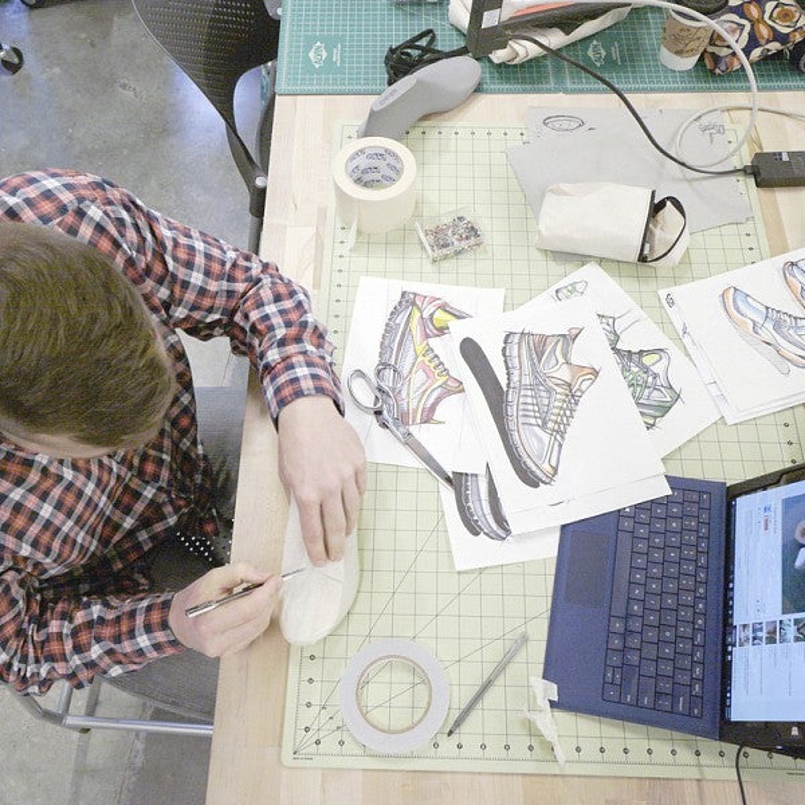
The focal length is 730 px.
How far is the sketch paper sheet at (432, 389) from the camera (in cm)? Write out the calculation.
Opposite edges: (419, 282), (419, 468)
Real size ≈ 24.4 cm
Size in the image = 468 − 282 = 186 px
Distance = focal length × real size ÷ size in the image = 730 × 24.4 ÷ 186 = 95.8 cm
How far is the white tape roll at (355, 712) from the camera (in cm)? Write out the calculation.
Opposite edges: (394, 638), (394, 756)
Real size ≈ 12.7 cm
Size in the image = 756 − 638 = 118 px
Distance = focal length × real size ÷ size in the image = 730 × 12.7 ÷ 118 = 78.6 cm
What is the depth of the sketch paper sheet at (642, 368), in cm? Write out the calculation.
Opposite edges: (565, 277), (699, 434)
Real size ≈ 27.1 cm
Size in the image = √((699 − 565)² + (434 − 277)²) = 206 px
Distance = focal length × real size ÷ size in the image = 730 × 27.1 ÷ 206 = 96.0 cm
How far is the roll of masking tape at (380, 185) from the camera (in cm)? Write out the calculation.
Opposite edges: (375, 136), (375, 234)
Real size ≈ 13.6 cm
Size in the image = 234 − 136 = 98 px
Distance = focal length × real size ÷ size in the image = 730 × 13.6 ÷ 98 = 101.3 cm
